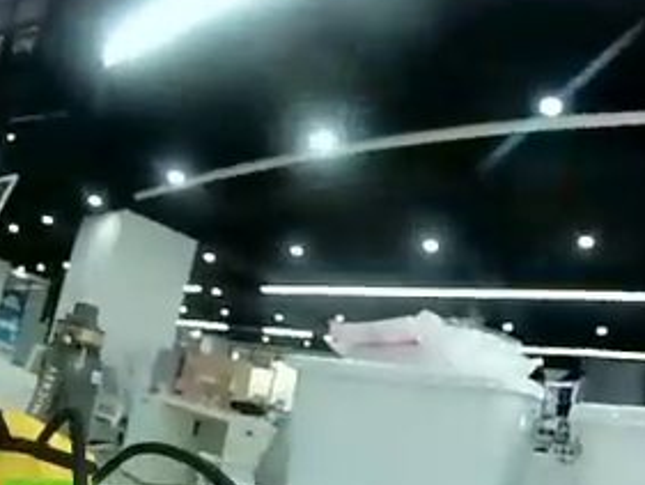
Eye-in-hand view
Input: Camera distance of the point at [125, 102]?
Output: 3.59m
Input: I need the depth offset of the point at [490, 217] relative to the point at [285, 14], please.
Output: 1.50m
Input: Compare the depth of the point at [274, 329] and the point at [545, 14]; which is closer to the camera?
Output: the point at [545, 14]
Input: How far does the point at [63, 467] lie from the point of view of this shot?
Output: 0.15m
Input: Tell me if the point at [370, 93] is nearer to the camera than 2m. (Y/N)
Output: N
